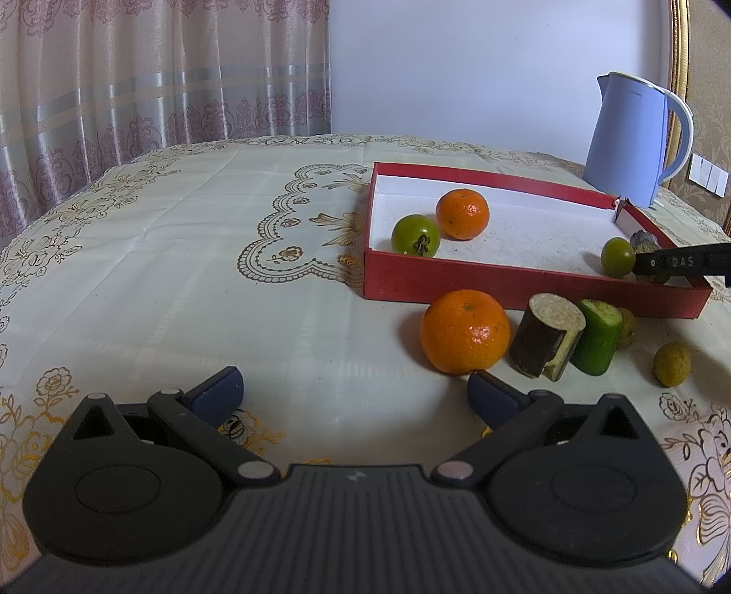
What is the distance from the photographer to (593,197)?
0.326m

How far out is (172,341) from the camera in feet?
0.562

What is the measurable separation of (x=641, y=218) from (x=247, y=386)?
1.387 feet

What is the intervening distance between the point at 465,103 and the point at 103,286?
118.7 cm

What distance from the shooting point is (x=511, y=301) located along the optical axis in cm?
19.6

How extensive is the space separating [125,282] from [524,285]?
0.277m

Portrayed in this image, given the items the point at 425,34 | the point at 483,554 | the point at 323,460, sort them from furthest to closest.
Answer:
the point at 425,34 > the point at 323,460 > the point at 483,554

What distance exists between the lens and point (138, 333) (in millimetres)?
174

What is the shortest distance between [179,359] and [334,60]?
4.337 ft

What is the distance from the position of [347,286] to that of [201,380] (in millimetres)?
107

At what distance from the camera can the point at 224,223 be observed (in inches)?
11.53

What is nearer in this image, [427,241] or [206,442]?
[206,442]

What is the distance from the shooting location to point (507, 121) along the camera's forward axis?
1.000 meters

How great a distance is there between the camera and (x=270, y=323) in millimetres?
188

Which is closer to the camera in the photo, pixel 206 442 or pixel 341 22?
pixel 206 442

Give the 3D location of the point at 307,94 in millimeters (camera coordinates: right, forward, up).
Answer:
(-195, 1166, 761)

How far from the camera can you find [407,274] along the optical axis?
0.631 feet

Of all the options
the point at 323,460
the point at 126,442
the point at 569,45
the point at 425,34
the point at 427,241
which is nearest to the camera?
the point at 126,442

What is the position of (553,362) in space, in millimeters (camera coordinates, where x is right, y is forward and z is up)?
(99, 150, -36)

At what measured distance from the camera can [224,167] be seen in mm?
442

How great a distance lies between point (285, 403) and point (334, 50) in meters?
1.353

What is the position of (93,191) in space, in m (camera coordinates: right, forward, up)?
(-0.422, 0.408, 0.158)

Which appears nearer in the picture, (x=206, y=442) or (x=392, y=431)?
(x=206, y=442)
